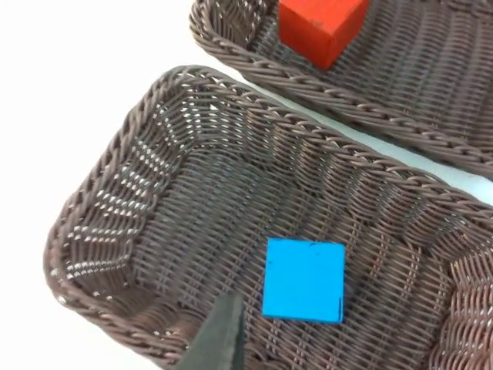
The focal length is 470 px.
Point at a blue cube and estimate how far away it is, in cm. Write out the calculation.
Position in the image: (303, 283)
Endpoints: (301, 319), (308, 241)
Apparent size = √((308 - 301)² + (319 - 241)²) = 78 px
Actual size ≈ 4.9 cm
Distance = focal length · actual size / apparent size = 470 · 4.9 / 78 = 29.5 cm
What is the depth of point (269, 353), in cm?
33.4
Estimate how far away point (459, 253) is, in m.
0.34
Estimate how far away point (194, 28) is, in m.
0.34
